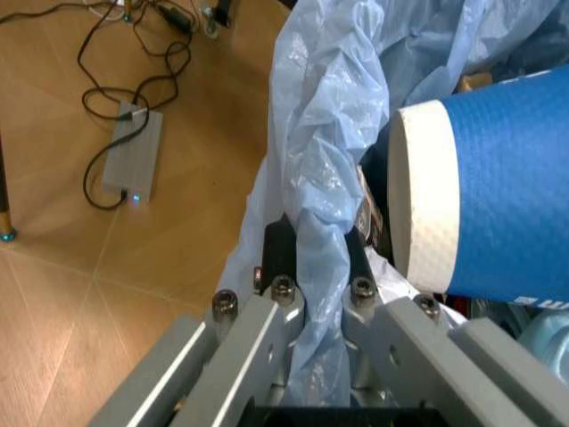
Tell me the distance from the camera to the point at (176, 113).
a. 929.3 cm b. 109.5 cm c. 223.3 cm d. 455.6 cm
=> b
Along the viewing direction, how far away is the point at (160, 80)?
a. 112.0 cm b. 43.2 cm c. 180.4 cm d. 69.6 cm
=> a
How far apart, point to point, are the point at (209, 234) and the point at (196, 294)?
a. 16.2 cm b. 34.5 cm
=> a
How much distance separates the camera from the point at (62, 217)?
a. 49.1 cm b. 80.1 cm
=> b
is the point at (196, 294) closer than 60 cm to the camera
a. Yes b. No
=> b
